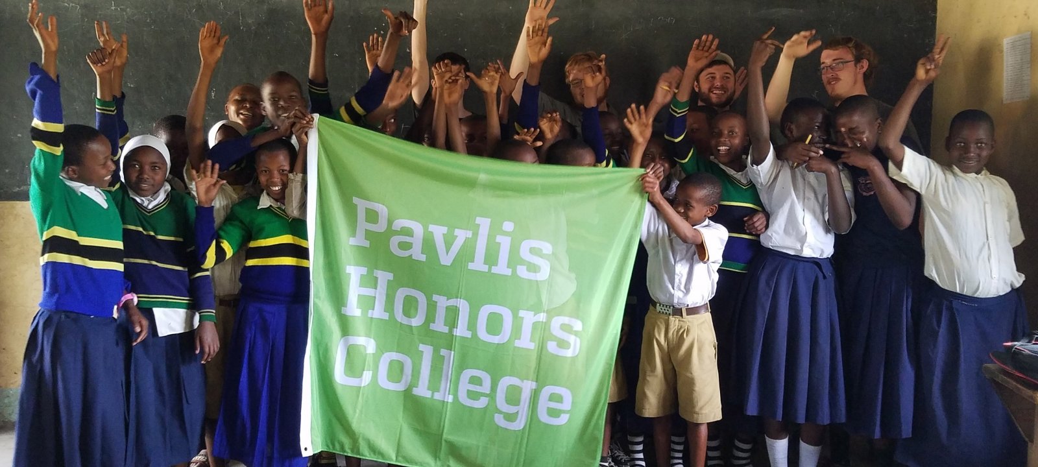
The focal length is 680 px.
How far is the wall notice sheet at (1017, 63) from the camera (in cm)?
298.8
